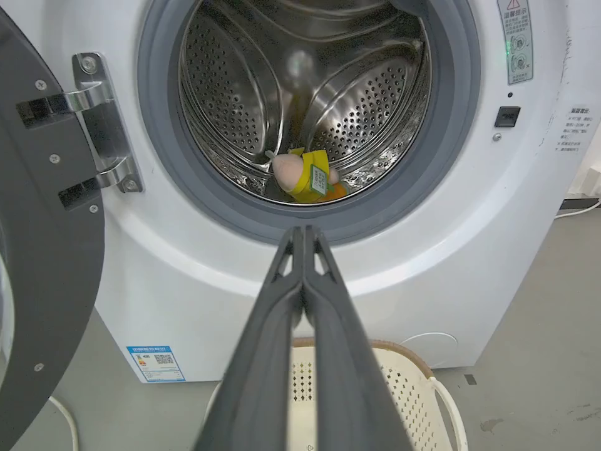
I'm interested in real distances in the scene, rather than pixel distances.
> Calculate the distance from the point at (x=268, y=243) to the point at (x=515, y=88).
The point at (x=515, y=88) lies at a distance from the point at (x=268, y=243) of about 32.4 centimetres.
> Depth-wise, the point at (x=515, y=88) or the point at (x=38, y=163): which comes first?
In this photo, of the point at (x=515, y=88) and the point at (x=38, y=163), the one closer to the camera is the point at (x=38, y=163).
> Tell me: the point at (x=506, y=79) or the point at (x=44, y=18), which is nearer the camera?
Of the point at (x=506, y=79) and the point at (x=44, y=18), nearest the camera position is the point at (x=44, y=18).
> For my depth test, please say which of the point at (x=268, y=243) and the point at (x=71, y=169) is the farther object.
Of the point at (x=268, y=243) and the point at (x=71, y=169), the camera is farther from the point at (x=268, y=243).
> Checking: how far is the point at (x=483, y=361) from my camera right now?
The estimated depth of the point at (x=483, y=361) from the camera is 59.1 centimetres.
